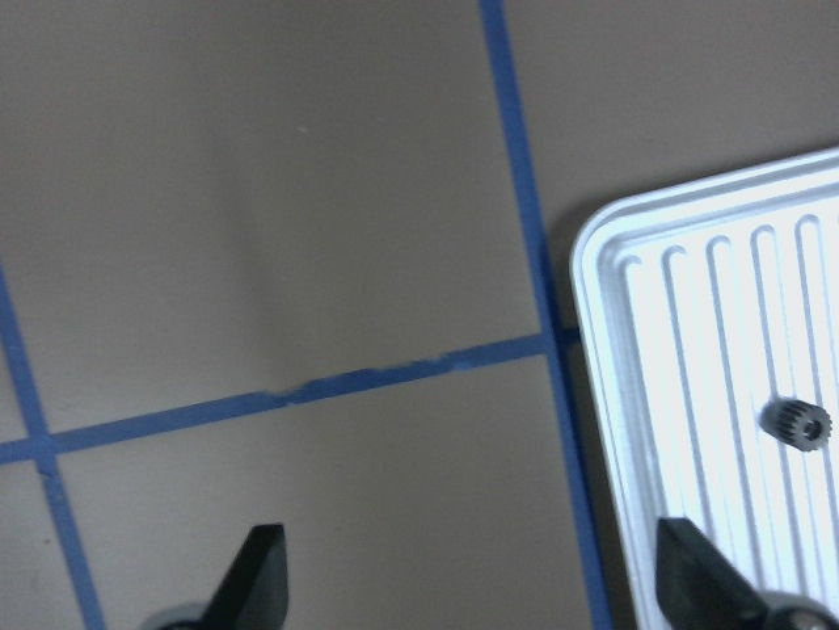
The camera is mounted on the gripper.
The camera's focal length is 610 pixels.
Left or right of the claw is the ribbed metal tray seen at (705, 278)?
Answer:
Right.
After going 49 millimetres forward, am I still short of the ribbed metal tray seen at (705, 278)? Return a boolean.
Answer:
True
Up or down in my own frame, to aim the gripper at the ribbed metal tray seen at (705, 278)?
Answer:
Up.
